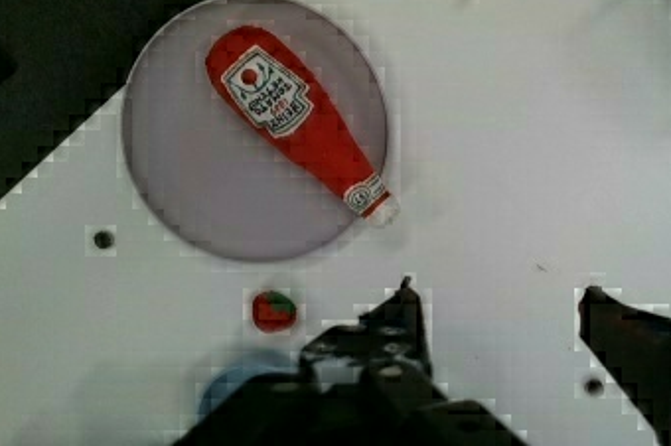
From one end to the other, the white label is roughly 76 millimetres.
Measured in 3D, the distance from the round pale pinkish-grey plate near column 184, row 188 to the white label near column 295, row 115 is 141 millimetres.
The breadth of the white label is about 51 millimetres.
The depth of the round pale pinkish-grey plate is 584 millimetres.
